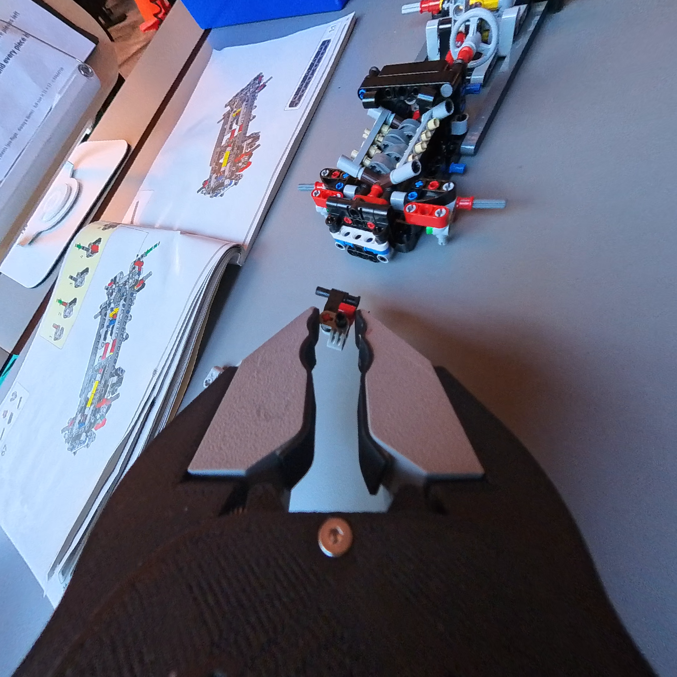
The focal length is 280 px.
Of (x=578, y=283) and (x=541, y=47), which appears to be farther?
(x=541, y=47)

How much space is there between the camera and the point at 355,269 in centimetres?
18.3

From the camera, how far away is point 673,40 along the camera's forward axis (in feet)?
0.504

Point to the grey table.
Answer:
[549, 293]

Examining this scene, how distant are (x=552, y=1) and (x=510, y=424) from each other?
0.268 metres

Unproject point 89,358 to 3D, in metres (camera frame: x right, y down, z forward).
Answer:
(-0.211, 0.017, 0.241)

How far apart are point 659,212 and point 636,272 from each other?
0.032 m

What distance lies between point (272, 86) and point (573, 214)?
29.8 centimetres

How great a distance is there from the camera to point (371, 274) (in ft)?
0.582

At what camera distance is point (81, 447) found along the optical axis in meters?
0.212

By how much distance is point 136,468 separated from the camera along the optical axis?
0.064 meters

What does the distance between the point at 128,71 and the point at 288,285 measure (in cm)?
361.6

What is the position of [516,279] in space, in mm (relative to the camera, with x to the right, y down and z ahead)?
(91, -30, 145)

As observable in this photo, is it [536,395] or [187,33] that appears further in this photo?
[187,33]

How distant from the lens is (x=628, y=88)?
154 millimetres

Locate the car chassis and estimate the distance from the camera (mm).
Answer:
(388, 161), 157 mm

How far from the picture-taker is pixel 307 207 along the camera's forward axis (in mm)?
218

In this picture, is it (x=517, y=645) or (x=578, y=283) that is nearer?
(x=517, y=645)

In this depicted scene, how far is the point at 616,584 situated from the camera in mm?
100
